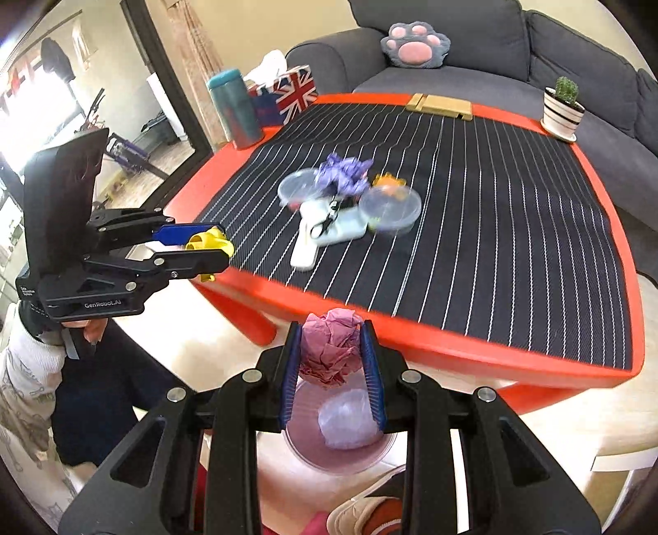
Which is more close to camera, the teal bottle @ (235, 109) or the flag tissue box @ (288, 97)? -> the teal bottle
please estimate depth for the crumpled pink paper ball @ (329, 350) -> 113 mm
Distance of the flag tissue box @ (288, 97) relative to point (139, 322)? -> 1069 mm
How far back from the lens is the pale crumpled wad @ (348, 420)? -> 519 mm
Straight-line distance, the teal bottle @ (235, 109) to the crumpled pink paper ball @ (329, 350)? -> 442 mm
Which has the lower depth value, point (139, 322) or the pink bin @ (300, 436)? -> the pink bin @ (300, 436)
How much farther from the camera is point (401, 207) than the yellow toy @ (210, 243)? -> 64 mm
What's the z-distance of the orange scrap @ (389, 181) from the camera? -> 267 mm
